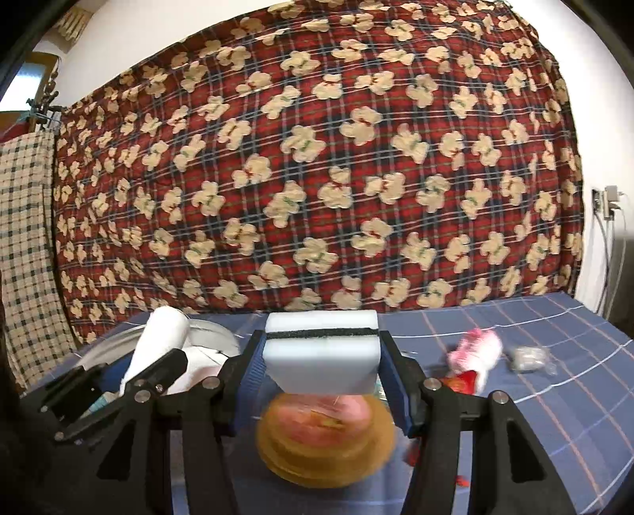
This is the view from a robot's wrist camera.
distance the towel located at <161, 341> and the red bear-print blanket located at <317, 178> roughly 362 millimetres
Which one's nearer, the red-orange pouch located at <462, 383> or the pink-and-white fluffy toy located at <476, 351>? Closer: the red-orange pouch
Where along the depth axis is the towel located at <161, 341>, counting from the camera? It's roughly 134 millimetres from the lens.
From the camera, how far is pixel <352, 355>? About 101 millimetres.
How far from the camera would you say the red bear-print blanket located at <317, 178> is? Approximately 408 millimetres.
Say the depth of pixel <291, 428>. The camera is 164 millimetres from pixel <291, 428>.
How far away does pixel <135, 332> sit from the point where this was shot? Approximately 314 millimetres.
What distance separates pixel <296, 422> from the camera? 169 millimetres from the camera.
